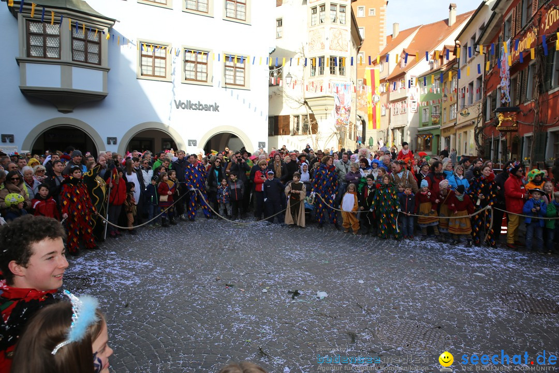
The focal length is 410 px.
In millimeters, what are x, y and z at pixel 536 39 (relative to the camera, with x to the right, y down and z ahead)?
(10083, -5778, 16234)

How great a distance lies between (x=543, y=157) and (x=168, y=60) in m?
17.3

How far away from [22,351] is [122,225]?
9885 mm

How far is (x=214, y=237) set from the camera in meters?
10.3

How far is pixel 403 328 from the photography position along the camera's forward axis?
5.06m

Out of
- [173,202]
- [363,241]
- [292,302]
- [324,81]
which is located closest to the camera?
[292,302]

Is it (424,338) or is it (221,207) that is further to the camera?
(221,207)

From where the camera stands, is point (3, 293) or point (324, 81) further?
point (324, 81)

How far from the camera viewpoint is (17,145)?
1781cm

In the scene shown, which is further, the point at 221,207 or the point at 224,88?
the point at 224,88

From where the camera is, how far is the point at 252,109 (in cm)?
2352

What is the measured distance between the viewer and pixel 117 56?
19.7m

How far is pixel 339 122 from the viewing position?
101 ft

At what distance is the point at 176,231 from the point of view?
36.0 feet

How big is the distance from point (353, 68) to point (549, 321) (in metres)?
34.8

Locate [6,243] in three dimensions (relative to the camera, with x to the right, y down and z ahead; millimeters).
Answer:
(-1472, 306, 2234)

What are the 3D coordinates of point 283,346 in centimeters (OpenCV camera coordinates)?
(5, 177, 457)

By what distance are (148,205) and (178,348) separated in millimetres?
7652

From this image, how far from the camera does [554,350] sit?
456 cm

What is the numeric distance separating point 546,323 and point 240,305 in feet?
13.1

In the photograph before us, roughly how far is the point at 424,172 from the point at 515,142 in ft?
37.2

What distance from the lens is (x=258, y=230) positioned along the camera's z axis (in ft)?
36.9

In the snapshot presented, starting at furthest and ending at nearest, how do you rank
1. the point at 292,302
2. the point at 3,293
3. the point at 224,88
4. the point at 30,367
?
the point at 224,88 → the point at 292,302 → the point at 3,293 → the point at 30,367
